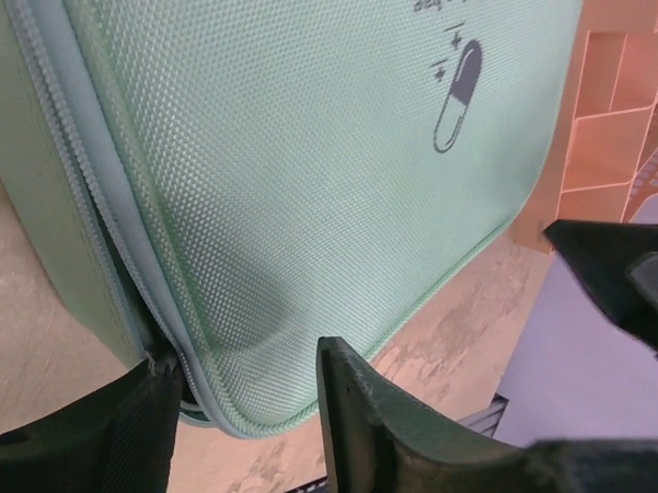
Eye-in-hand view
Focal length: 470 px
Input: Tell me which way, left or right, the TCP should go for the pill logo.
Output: Confirmed: right.
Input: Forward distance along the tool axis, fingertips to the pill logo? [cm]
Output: Around 9.1cm forward.
